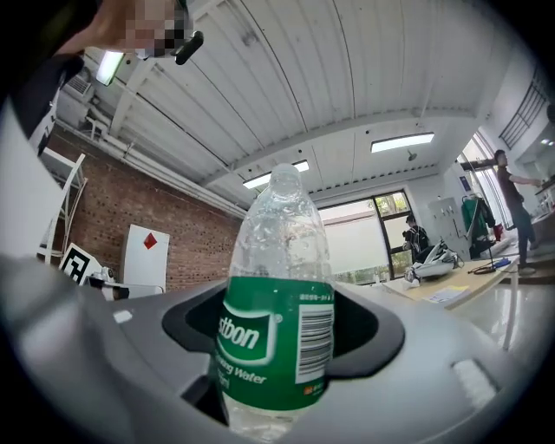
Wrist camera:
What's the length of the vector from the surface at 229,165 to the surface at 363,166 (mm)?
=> Straight line: 2714 mm.
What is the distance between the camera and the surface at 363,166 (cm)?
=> The surface at 363,166 sits about 242.2 cm away.
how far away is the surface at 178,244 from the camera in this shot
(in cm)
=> Close to 192.3 cm.
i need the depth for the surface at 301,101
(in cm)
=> 124.3 cm, roughly.
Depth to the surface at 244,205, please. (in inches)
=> The depth is 144.7 in.
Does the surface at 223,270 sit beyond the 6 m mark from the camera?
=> no
